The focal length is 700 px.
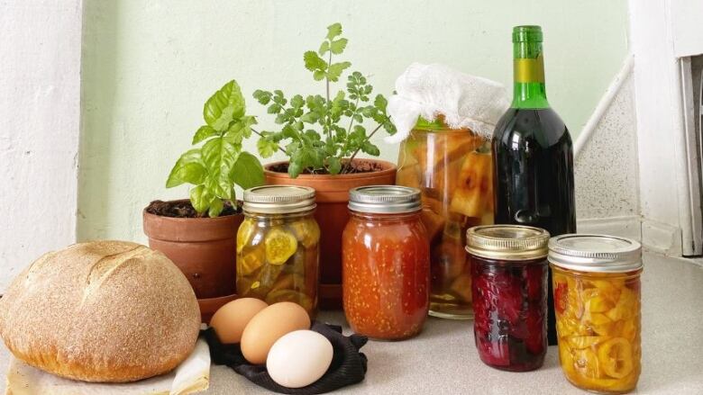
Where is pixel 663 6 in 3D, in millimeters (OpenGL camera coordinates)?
(614, 375, -1380)

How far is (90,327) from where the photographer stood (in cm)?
78

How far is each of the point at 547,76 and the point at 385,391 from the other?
0.88 meters

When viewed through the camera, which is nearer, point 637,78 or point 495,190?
point 495,190

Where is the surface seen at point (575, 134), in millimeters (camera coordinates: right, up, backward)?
(477, 134, -1496)

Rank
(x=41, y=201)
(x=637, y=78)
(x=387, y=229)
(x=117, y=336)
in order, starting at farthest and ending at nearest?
(x=637, y=78)
(x=41, y=201)
(x=387, y=229)
(x=117, y=336)

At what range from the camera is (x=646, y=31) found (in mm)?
1441

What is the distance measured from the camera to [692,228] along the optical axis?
140cm

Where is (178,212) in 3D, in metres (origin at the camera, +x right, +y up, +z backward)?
(-0.27, -0.02, -1.09)

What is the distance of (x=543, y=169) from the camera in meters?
0.91

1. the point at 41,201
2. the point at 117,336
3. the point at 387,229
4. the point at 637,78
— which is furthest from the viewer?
the point at 637,78

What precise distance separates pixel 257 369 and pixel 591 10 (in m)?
1.06

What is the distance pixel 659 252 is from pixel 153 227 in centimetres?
103

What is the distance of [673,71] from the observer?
4.51ft

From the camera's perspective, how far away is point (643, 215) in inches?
59.9

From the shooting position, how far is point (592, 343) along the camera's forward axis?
2.55 ft

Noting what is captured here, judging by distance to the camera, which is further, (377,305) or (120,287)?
(377,305)

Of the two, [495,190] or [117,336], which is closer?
[117,336]

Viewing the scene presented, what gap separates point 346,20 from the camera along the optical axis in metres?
1.36

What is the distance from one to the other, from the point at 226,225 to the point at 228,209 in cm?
6

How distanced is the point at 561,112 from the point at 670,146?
223 millimetres

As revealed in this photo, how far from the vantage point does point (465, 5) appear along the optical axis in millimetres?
1407

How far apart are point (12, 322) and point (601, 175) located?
3.85 feet
